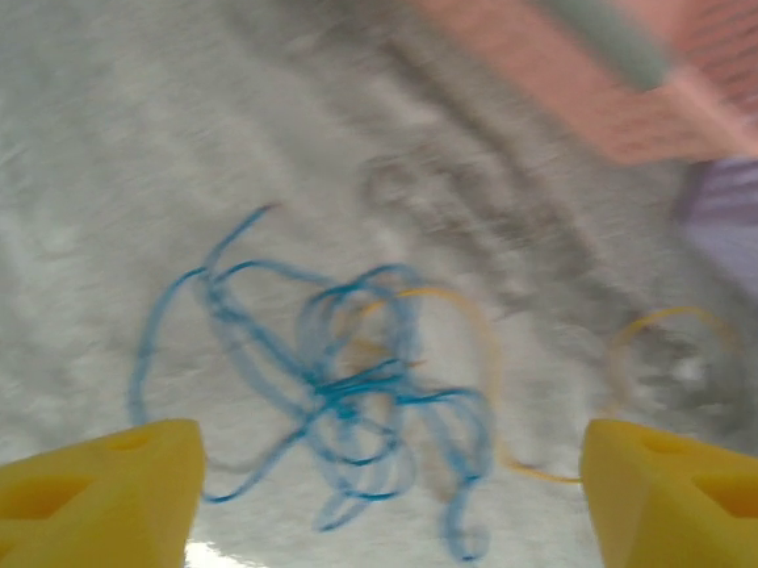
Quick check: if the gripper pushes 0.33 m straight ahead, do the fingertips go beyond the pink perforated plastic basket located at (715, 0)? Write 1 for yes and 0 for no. 1
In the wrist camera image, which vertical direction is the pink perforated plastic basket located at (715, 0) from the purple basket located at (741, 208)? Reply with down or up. up
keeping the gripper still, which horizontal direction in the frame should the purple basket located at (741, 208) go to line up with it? left
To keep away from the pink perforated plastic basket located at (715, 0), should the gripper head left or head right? left
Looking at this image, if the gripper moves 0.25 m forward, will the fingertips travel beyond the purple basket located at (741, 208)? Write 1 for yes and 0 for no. 1
